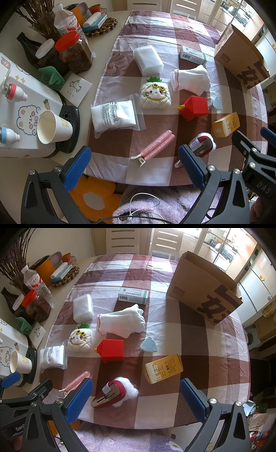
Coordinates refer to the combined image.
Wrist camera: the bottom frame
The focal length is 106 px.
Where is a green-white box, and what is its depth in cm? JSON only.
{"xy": [133, 295], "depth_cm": 29.6}
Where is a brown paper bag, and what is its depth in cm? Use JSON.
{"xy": [203, 291], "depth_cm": 23.6}
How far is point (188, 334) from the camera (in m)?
0.30
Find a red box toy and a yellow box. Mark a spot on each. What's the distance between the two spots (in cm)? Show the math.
Red box toy: at (112, 350), depth ≈ 22.3 cm
Yellow box: at (164, 368), depth ≈ 22.0 cm
Difference in the image plane ≈ 11.8 cm
Depth difference = 22.3 - 22.0 = 0.3 cm
Total distance = √(difference in the image plane² + depth difference²) = √(11.8² + 0.3²) = 11.8 cm
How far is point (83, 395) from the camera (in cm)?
8.7
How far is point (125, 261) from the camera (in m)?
0.42
